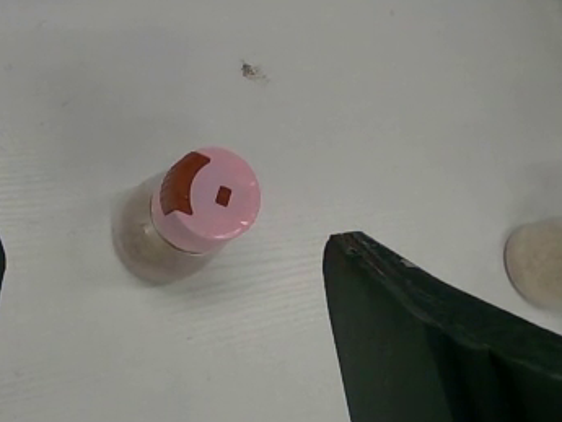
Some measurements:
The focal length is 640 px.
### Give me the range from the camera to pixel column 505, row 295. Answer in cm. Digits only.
49.1

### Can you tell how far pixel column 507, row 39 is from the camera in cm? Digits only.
55.7

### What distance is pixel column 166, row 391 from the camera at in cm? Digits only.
37.1

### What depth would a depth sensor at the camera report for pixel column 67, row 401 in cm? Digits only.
34.6

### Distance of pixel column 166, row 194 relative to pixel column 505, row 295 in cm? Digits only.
29.8

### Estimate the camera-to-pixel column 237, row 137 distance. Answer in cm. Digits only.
42.8

